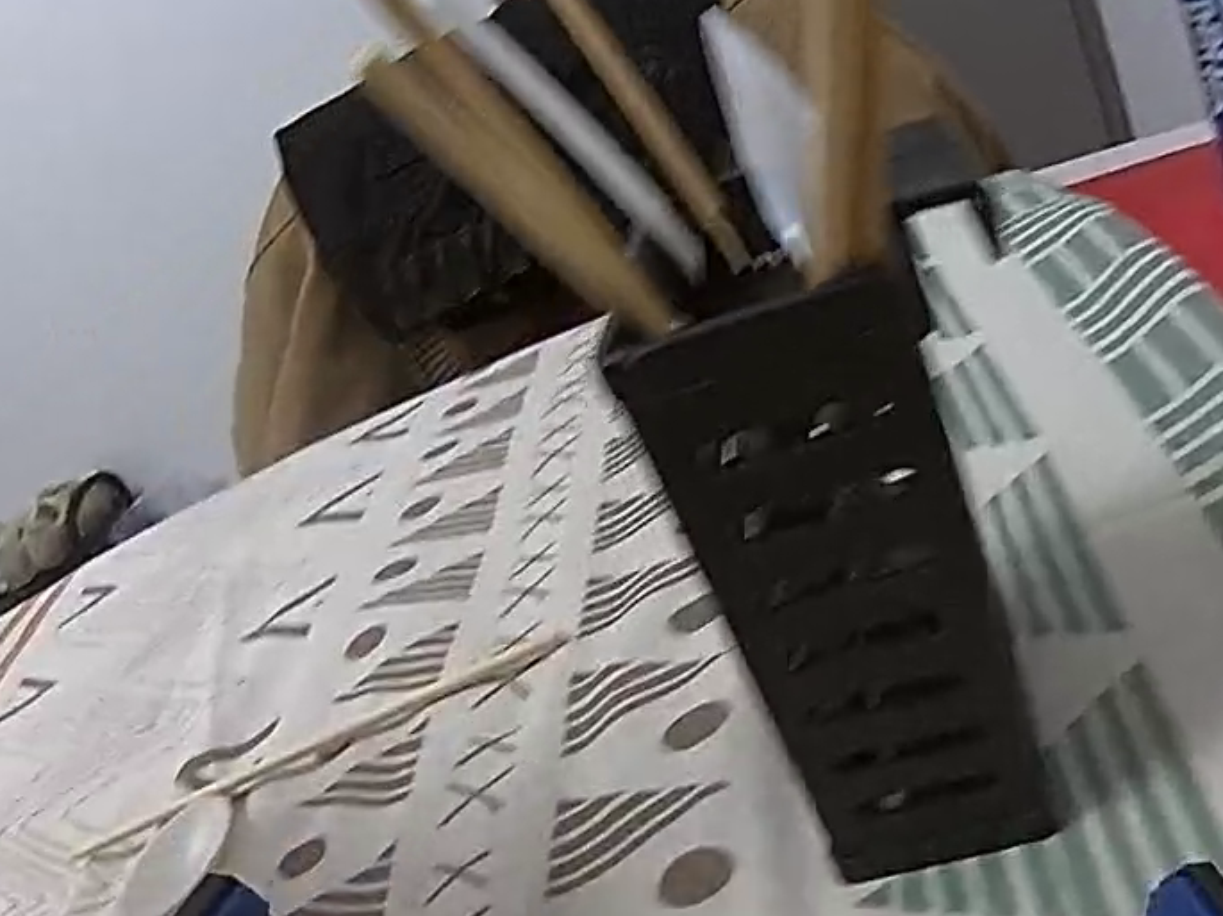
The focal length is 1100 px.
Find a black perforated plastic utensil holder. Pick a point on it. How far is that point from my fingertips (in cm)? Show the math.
Where the fingertips would meet: at (710, 866), depth ≈ 12.9 cm
Black perforated plastic utensil holder: at (786, 422), depth ≈ 15.8 cm
Forward = object depth − fingertip depth = 15.8 − 12.9 = 2.9 cm
Right of the fingertips ≈ 1.1 cm
Down from the fingertips ≈ -5.7 cm
Distance = √(forward² + right² + down²) = √(2.9² + 1.1² + (-5.7)²) = 6.5 cm
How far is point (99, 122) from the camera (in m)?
1.528
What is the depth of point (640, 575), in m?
0.337
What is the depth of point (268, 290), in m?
0.680
